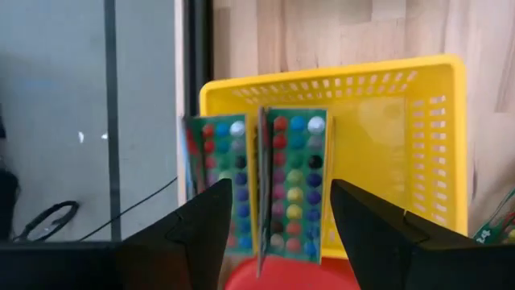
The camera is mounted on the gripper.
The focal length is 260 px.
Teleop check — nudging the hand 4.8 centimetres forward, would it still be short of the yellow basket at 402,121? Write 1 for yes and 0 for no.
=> 1
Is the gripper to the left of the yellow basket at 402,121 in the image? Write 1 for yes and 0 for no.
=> 1
